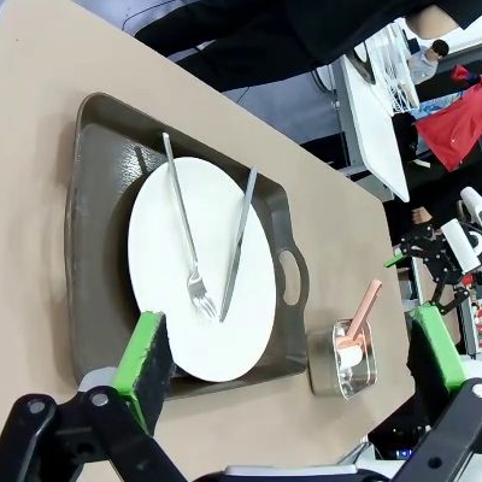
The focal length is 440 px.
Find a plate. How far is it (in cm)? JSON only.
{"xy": [159, 266], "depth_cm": 42.3}
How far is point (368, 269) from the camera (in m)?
1.025
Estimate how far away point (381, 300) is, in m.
1.056
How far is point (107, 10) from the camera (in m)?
1.682
